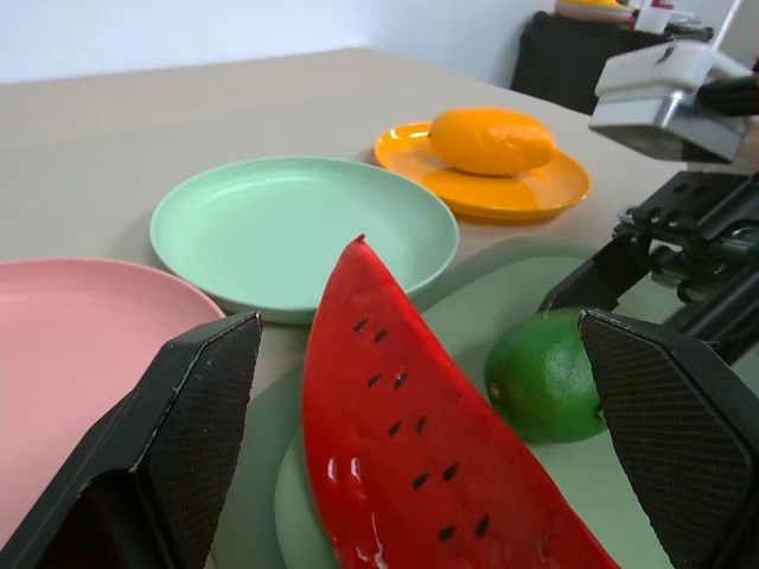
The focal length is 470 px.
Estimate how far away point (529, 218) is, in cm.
36.6
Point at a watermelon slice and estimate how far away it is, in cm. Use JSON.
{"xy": [425, 483], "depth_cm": 11.7}
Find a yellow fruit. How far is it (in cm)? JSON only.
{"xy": [486, 141], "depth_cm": 40.7}
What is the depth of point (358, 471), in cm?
13.7
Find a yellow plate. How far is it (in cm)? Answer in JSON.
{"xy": [539, 195], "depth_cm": 40.7}
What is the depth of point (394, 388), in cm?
14.1
